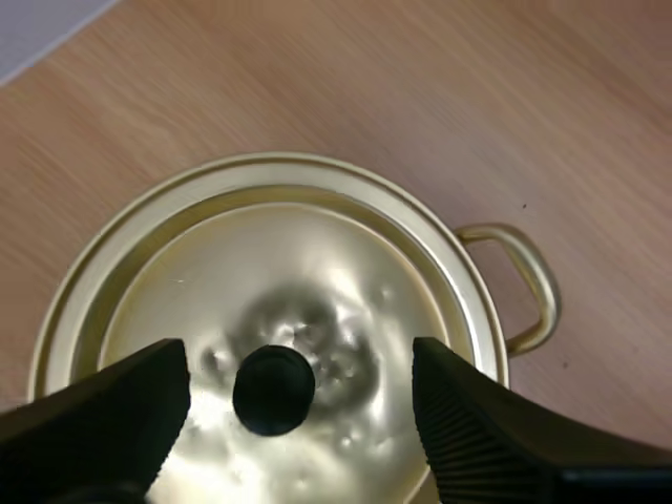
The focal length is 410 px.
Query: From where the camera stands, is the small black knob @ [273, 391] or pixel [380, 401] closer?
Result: The small black knob @ [273, 391].
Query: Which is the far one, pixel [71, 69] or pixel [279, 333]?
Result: Pixel [71, 69].
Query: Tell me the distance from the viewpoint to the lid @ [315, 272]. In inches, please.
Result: About 6.2 in.
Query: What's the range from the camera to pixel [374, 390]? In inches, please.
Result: About 5.9 in.
